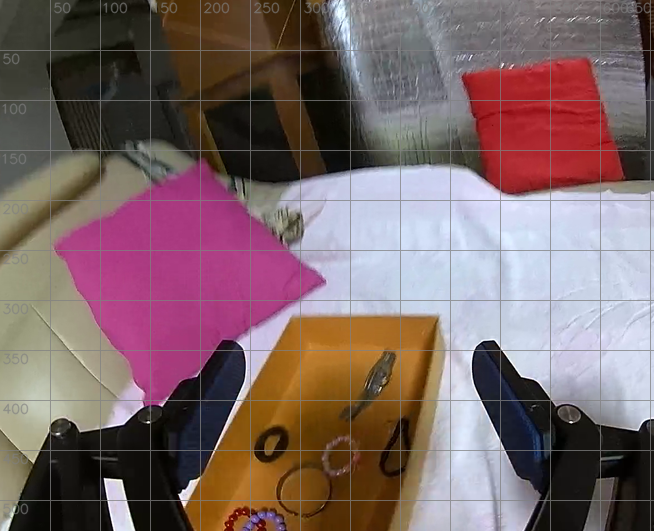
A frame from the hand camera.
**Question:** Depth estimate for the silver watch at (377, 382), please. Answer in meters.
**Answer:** around 0.372m

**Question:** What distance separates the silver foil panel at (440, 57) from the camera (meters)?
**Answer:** around 0.816m

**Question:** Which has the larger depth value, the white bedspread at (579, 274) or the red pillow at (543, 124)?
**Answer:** the red pillow

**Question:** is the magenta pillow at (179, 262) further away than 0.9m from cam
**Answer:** no

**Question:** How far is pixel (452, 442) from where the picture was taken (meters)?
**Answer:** around 0.288m

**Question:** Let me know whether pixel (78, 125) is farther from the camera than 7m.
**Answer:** no

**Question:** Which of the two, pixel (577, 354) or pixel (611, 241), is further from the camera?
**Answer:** pixel (611, 241)

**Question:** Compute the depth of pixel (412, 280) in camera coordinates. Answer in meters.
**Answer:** around 0.535m

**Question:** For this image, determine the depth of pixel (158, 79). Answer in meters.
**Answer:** around 3.879m

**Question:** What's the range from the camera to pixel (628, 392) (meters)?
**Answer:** around 0.229m

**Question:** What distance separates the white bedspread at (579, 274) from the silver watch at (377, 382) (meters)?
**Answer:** around 0.327m

